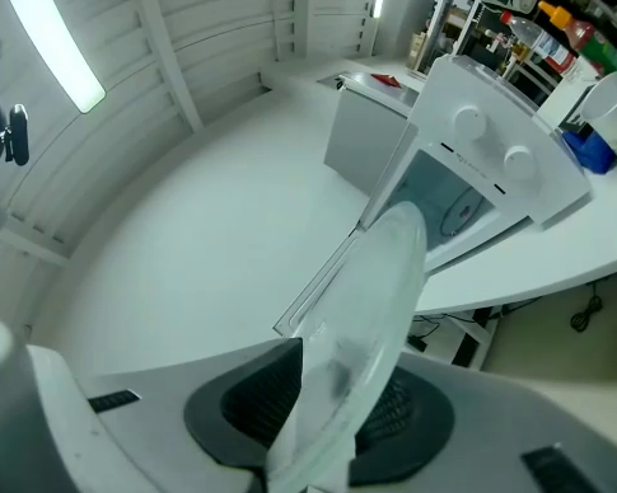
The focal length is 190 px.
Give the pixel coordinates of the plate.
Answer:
[359,342]

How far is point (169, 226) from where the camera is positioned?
44.74 inches

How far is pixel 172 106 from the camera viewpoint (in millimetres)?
1306

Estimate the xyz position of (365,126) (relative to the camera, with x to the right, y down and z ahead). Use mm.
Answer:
(280, -610, 849)

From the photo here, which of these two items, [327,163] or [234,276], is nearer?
[234,276]

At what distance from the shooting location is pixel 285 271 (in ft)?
3.265

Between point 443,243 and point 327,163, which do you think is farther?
point 327,163

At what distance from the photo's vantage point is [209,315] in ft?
3.009

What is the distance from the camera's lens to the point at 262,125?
1525 millimetres

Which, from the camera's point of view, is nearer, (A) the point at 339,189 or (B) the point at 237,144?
(A) the point at 339,189

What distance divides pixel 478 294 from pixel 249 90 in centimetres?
258.0

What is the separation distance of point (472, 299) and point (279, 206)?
1.069 m

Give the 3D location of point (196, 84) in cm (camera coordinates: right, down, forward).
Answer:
(-106.0, -147.7, 132.9)

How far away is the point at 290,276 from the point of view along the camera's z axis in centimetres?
98.4

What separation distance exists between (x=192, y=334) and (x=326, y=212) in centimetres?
100.0

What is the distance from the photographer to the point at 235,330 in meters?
0.886

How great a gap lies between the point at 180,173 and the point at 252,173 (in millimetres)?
632

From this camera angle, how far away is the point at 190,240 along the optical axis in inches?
42.84
